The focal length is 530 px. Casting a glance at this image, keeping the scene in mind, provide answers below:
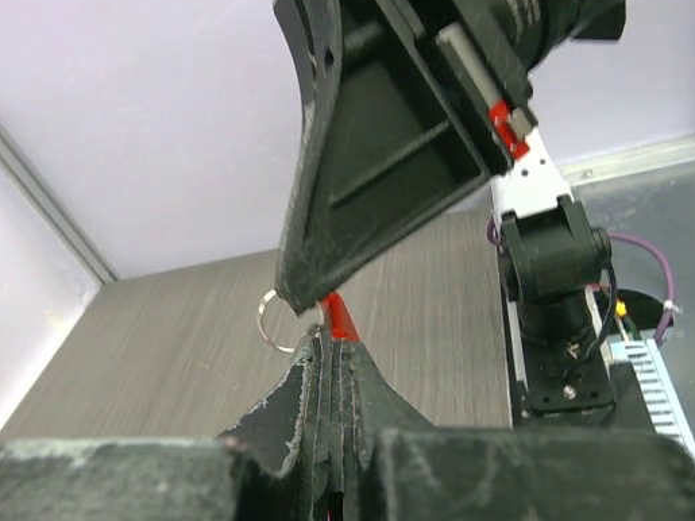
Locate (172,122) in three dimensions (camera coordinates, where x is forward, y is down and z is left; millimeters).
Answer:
(776, -200, 255)

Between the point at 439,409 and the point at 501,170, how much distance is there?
37.5 cm

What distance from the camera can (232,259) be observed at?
86.9 centimetres

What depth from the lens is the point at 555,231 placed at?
1.422ft

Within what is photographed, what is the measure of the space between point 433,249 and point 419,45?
546 millimetres

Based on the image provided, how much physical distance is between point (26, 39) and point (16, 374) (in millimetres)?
485

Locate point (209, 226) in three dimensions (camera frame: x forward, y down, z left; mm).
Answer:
(883, -57, 229)

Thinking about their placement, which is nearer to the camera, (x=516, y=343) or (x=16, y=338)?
(x=516, y=343)

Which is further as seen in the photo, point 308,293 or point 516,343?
point 516,343

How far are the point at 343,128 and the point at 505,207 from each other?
305 mm

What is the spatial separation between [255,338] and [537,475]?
677mm

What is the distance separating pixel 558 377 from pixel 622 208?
270 mm

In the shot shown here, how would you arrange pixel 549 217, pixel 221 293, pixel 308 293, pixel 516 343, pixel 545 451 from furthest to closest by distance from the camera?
pixel 221 293, pixel 516 343, pixel 549 217, pixel 308 293, pixel 545 451

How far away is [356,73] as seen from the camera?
178 millimetres

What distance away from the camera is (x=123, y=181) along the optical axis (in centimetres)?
85.3

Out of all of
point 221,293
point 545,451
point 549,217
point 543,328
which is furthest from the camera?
point 221,293

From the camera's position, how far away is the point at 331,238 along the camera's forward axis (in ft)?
0.582

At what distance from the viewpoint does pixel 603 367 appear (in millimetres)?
471

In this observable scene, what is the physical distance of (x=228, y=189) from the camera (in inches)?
32.83

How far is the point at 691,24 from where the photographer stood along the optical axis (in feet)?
2.022

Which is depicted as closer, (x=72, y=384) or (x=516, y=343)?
(x=516, y=343)

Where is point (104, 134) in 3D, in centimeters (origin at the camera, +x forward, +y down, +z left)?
(80.6, -19.1, 36.8)

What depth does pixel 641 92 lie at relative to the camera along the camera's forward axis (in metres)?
0.670
